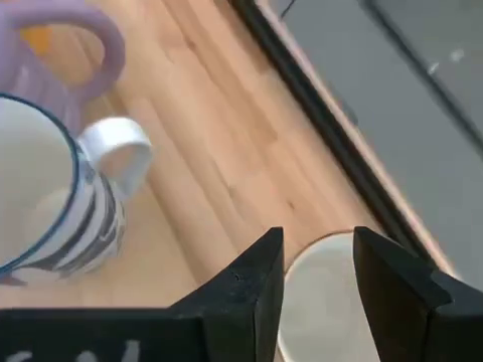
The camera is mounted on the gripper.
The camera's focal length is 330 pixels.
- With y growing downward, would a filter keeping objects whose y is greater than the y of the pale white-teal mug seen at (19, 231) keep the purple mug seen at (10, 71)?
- No.
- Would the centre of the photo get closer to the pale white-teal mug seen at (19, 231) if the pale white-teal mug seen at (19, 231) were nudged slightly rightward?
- Yes.
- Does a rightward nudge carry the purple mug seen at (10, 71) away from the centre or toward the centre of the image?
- Toward the centre.
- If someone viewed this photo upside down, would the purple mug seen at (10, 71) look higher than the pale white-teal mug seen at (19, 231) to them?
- No.
